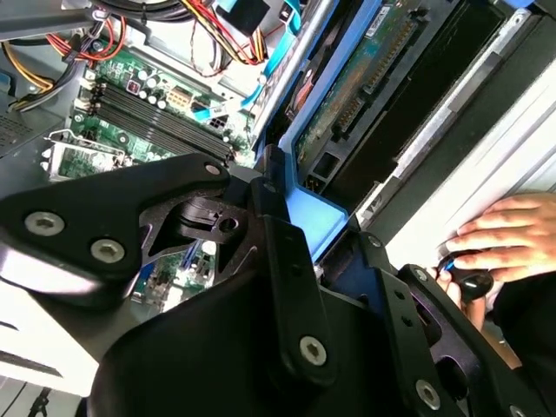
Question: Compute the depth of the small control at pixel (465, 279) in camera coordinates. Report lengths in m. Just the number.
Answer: 0.401

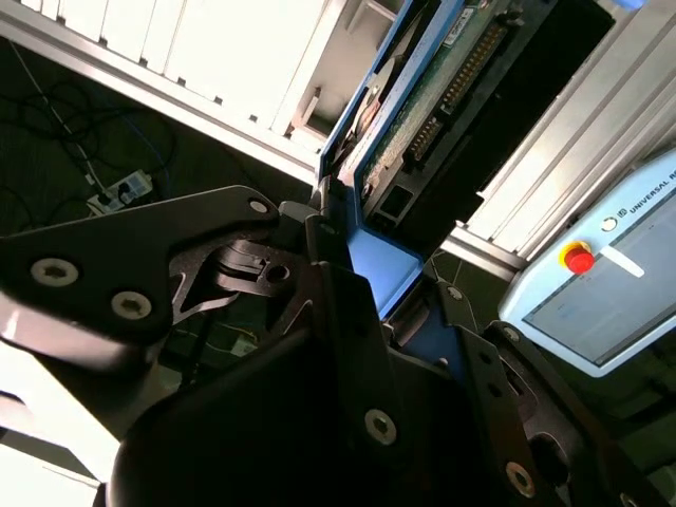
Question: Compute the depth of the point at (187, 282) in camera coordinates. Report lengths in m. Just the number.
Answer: 0.094

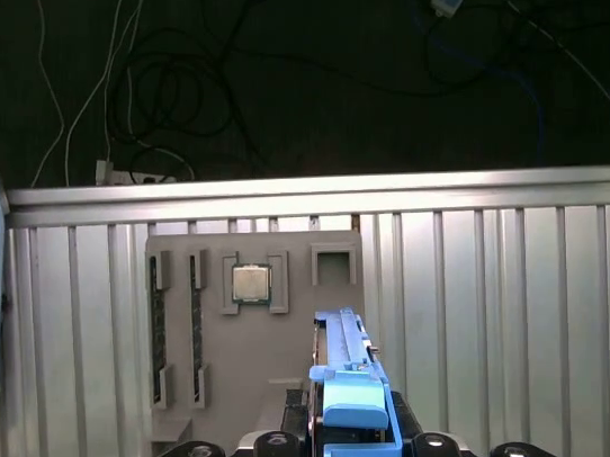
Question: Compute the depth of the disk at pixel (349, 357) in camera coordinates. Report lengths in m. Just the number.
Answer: 0.166

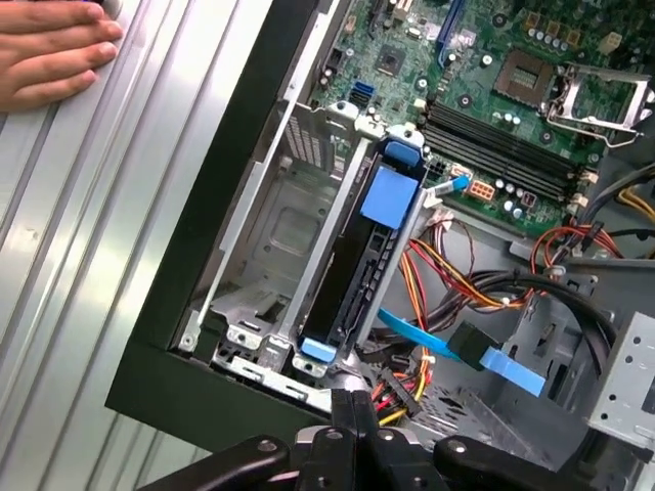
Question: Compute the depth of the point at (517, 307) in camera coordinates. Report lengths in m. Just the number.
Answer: 0.303

